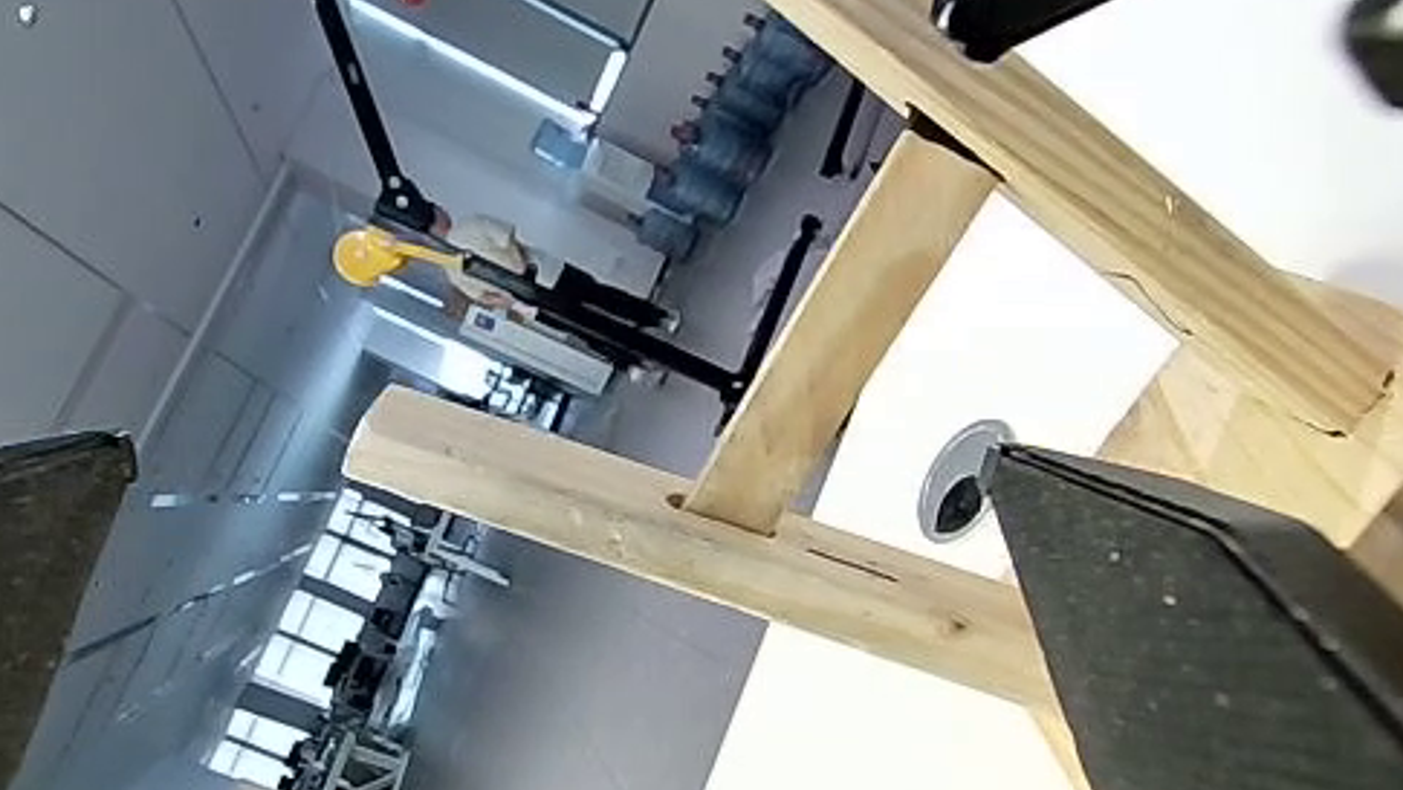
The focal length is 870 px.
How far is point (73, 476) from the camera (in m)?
0.08
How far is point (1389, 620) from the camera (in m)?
0.06
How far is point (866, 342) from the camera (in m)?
0.19
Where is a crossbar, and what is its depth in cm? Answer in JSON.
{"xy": [814, 360], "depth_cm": 18.9}
